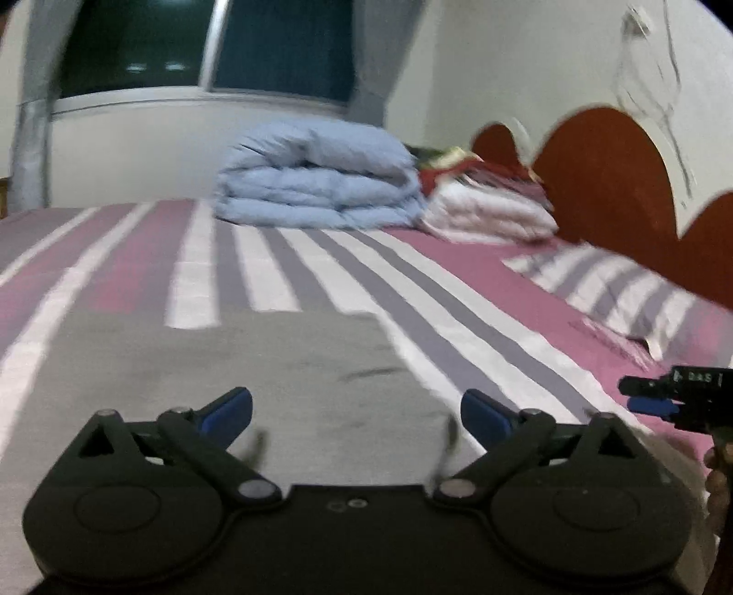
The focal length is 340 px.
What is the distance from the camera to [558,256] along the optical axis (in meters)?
0.723

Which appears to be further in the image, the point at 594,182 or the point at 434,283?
the point at 594,182

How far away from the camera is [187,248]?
53.7 cm

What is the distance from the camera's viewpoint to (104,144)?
108.8 centimetres

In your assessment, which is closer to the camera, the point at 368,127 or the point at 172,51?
the point at 368,127

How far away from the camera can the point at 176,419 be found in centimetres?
8.6

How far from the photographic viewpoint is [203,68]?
1.180 meters

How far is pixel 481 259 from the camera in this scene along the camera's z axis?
0.746 m

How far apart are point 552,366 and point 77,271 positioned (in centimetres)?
69.4

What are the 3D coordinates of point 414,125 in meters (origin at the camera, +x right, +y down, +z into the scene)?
(0.313, -1.059, 1.717)

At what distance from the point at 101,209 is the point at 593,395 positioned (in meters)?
1.271

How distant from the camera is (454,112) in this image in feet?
4.904

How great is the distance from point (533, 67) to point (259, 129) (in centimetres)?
117.1

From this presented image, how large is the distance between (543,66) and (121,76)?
185.9cm

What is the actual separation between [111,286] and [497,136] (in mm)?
1438

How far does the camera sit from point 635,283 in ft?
1.831

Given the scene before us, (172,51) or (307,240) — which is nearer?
(307,240)

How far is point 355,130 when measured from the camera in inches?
29.58

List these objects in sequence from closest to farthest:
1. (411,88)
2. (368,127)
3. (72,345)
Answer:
(72,345) → (368,127) → (411,88)

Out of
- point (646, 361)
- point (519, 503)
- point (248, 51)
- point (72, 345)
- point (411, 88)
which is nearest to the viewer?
point (519, 503)

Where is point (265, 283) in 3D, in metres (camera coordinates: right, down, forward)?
(-0.127, -0.038, 0.447)

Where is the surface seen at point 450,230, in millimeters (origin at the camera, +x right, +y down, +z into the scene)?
(251, -226, 904)

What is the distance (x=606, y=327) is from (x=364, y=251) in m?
0.500
